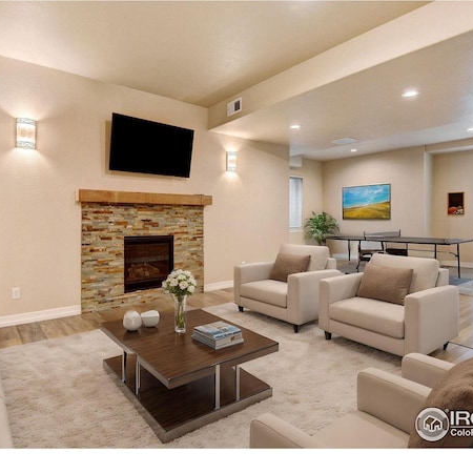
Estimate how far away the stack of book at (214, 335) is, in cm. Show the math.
Edges: (194, 340), (241, 329)
Actual size ≈ 30.6 cm
Size in pixels = √((241 - 194)² + (340 - 329)²) = 48 px
Focal length ≈ 330 px
Depth = focal length · actual size / size in pixels = 330 · 30.6 / 48 = 210.4 cm
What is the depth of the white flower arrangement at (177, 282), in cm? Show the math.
Edges: (162, 283), (197, 283)
Actual size ≈ 24.2 cm
Size in pixels = 197 - 162 = 35 px
Depth = focal length · actual size / size in pixels = 330 · 24.2 / 35 = 228.2 cm
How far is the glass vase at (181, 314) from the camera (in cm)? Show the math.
Edges: (180, 295), (180, 333)
Actual size ≈ 27.1 cm
Size in pixels = 333 - 295 = 38 px
Depth = focal length · actual size / size in pixels = 330 · 27.1 / 38 = 235.3 cm
